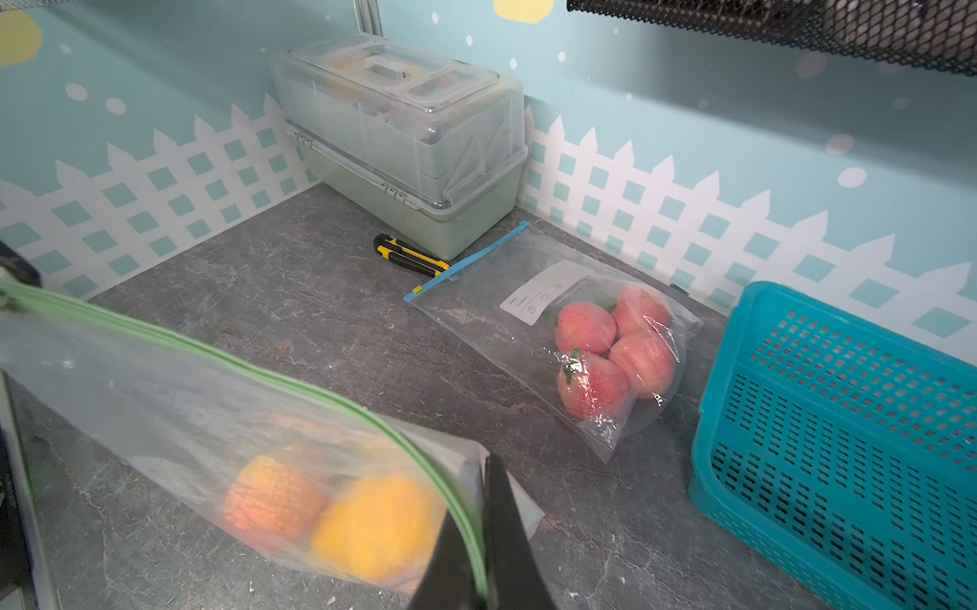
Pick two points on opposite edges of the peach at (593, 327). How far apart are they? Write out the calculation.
Real size ≈ 7.2 cm
Edges: (555, 327), (616, 328)
Size in pixels = √((616 - 555)² + (328 - 327)²) = 61 px
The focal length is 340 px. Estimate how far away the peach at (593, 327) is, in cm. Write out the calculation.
Distance from the camera = focal length · real size / size in pixels = 340 · 7.2 / 61 = 40.1 cm
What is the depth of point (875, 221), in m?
0.381
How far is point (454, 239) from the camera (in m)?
0.528
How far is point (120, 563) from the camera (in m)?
0.317
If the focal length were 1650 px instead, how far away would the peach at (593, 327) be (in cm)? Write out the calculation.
Distance from the camera = focal length · real size / size in pixels = 1650 · 7.2 / 61 = 194.8 cm
